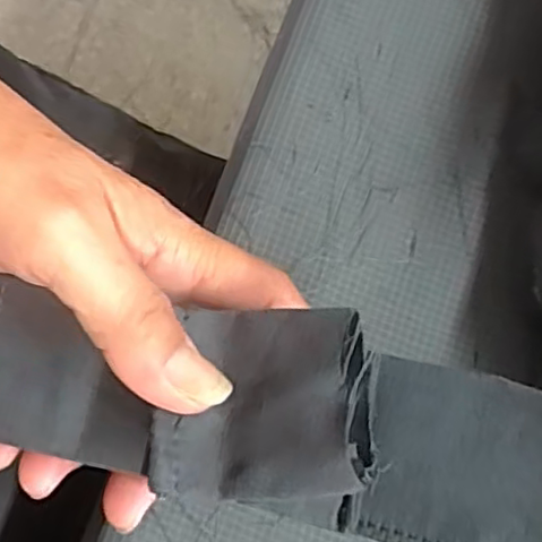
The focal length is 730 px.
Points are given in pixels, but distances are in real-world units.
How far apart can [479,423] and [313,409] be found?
4.5 centimetres

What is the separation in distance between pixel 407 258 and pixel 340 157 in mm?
47

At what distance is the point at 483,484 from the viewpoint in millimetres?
178

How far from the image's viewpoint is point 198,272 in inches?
7.56

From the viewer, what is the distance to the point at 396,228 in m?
0.288

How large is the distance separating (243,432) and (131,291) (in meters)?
0.042

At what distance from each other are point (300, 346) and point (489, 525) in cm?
6.2

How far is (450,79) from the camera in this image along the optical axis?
299 mm

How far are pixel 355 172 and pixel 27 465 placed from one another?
16.1 cm

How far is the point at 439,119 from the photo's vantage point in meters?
0.296

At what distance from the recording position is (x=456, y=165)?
29.3cm

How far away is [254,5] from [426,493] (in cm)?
110.4

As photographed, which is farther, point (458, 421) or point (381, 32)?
point (381, 32)

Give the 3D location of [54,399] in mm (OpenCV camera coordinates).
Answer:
(-59, 35, 201)

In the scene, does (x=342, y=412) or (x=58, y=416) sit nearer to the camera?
(x=342, y=412)

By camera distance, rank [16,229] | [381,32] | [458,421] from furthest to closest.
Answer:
[381,32], [458,421], [16,229]

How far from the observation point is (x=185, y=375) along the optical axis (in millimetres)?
168

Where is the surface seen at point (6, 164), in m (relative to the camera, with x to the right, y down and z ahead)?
(-0.057, -0.023, 0.155)

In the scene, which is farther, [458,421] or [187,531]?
[187,531]

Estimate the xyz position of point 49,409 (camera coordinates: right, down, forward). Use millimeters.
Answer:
(-61, 38, 201)

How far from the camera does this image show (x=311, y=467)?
0.159 m

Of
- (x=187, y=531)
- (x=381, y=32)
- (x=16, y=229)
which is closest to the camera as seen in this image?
(x=16, y=229)

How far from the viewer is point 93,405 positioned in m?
0.200
